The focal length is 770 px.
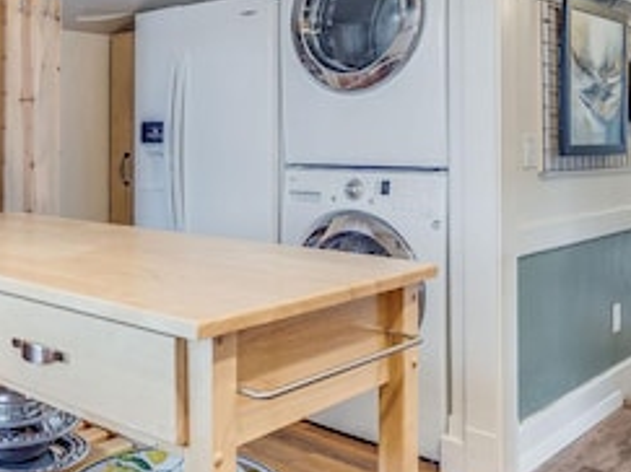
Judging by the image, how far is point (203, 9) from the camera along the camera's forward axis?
3.22 m

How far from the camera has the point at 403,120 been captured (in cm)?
275

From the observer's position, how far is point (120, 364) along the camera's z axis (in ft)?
3.13

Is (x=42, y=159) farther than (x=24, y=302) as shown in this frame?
Yes

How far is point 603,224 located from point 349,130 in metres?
1.21

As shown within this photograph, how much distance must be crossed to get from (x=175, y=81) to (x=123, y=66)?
68cm

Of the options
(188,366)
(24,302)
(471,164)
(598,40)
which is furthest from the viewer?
(598,40)

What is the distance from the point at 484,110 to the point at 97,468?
1.73 metres

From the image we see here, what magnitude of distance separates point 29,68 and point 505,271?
5.95 feet

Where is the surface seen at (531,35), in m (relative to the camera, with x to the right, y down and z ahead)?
(0.71, -0.70, 2.84)

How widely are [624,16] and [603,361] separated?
147 cm

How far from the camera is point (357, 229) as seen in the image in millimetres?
2876

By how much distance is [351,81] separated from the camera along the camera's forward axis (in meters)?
2.83

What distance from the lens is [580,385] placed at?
335 centimetres

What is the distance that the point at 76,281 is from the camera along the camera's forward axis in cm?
104

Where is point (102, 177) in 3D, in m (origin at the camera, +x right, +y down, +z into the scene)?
(-1.13, -0.31, 3.94)

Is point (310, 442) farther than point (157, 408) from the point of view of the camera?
Yes

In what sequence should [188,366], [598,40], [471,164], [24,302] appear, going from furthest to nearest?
1. [598,40]
2. [471,164]
3. [24,302]
4. [188,366]

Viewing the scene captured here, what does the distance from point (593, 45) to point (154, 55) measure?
1788 millimetres

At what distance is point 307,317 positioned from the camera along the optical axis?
1.07 m

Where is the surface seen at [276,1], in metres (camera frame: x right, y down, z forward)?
(-0.16, -0.94, 3.05)

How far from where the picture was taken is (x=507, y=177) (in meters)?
2.65

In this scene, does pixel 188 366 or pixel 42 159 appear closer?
pixel 188 366
